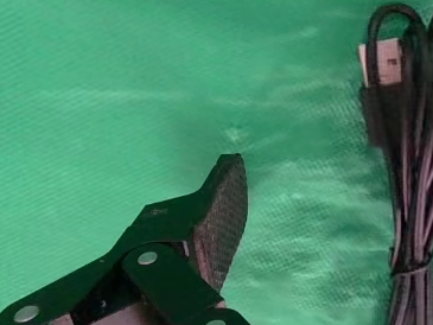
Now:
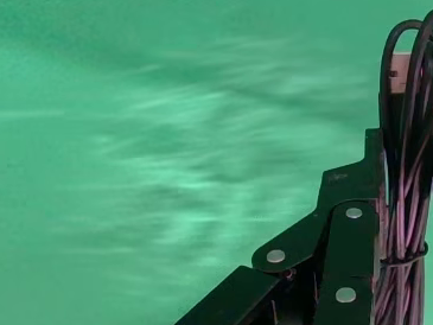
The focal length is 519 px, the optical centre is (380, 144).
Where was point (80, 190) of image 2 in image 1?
hidden
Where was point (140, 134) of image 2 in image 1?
[283, 127]
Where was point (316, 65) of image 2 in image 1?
out of view
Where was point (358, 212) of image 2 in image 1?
on the gripper
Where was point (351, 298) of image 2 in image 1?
on the gripper
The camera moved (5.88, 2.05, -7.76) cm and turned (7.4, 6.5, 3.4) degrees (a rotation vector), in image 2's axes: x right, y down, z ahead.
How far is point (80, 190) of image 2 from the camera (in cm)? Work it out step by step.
In image 1: hidden, so can't triangulate
Depth by eye ≈ 21.9 cm
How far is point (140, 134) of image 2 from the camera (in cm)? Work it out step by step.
In image 1: (283, 127)
Lens distortion: small
Without the rotation = (283, 127) rotated by (-7.4, -6.5, -3.4) degrees = (221, 202)
Shift in x = 221 - 140 = 81 px
Pixels from centre = 221 - 380 = -159 px
Depth = (focal length × move right - pixels from centre × move ahead) / shift = (519 × 5.88 - (-159) × (-7.76)) / 81 = (3051.72 - 1233.84) / 81 = 1817.88 / 81 = 22.4 cm
